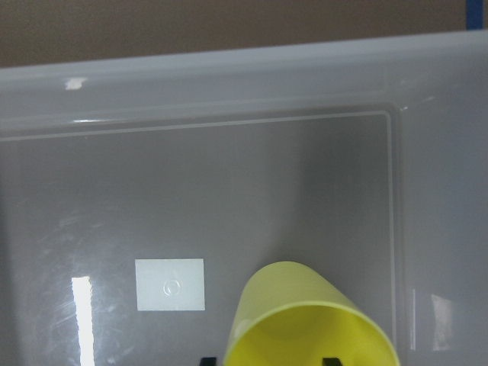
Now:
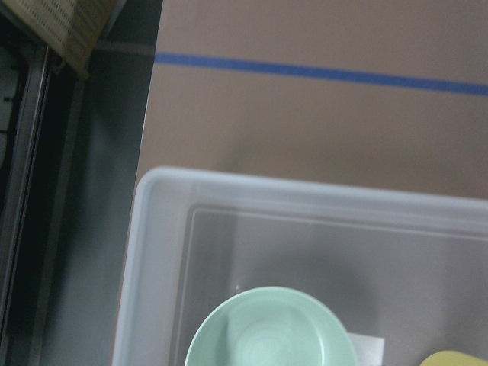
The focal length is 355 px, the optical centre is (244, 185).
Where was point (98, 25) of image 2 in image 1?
out of view
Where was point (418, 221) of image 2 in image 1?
[225, 111]
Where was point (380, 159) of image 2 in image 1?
[168, 34]
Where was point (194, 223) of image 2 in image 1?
out of view
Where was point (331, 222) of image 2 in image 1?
[114, 131]
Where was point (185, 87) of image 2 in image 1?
out of view
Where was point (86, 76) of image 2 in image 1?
out of view
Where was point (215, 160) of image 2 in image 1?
out of view
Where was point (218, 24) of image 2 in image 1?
out of view
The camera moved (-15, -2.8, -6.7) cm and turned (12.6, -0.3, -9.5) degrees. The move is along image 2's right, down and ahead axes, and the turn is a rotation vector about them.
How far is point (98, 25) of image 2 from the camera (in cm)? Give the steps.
In image 1: out of view, so can't triangulate
Depth by eye ≈ 111.4 cm
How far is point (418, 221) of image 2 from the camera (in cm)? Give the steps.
In image 1: (225, 111)
Lens distortion: small
With the camera's turn undone = (225, 111) rotated by (-12.6, 0.3, 9.5) degrees = (233, 188)
Disparity in x = 233 - 418 = -185 px
Pixels from centre = 233 - 244 = -11 px
Depth = (focal length × move right - pixels from centre × move ahead) / disparity = (355 × (-15) - (-11) × (-6.7)) / (-185) = (-5325 - 73.7) / (-185) = -5398.7 / (-185) = 29.2 cm
